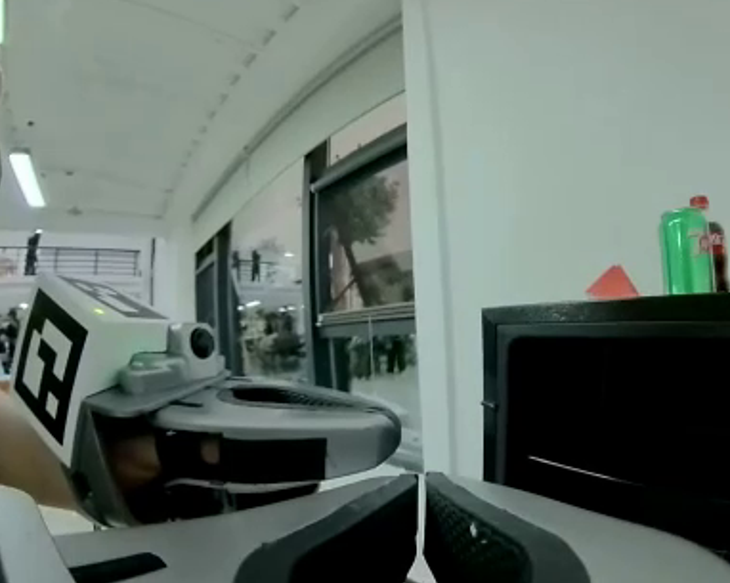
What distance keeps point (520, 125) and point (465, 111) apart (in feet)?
0.58

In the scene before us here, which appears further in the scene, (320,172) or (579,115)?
(320,172)

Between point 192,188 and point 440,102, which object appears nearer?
point 440,102

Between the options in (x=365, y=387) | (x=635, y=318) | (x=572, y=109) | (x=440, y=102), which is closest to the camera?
(x=635, y=318)

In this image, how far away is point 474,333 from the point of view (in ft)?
2.22

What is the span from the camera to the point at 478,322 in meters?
0.67

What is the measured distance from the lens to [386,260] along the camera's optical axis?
1289mm

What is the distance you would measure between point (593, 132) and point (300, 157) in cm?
156.3

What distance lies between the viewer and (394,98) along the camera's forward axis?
1.24 metres

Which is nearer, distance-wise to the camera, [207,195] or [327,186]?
[327,186]

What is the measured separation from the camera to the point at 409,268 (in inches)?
47.10

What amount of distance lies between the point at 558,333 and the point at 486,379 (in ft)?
0.33

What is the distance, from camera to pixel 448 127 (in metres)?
0.77

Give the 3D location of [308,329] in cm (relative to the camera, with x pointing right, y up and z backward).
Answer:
(-30.5, -20.0, -155.5)

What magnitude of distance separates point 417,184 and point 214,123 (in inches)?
91.29

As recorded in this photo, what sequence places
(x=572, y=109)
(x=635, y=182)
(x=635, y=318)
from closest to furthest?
(x=635, y=318) < (x=635, y=182) < (x=572, y=109)

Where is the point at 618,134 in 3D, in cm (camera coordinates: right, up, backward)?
(52.4, 37.1, -45.8)

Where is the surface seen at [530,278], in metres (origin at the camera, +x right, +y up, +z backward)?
(0.369, 0.039, -0.589)

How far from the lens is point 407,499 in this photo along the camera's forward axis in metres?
0.08

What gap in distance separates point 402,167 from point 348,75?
715 millimetres

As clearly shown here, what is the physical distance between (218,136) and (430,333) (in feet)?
8.50

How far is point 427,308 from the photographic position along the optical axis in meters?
0.76

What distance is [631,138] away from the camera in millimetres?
437
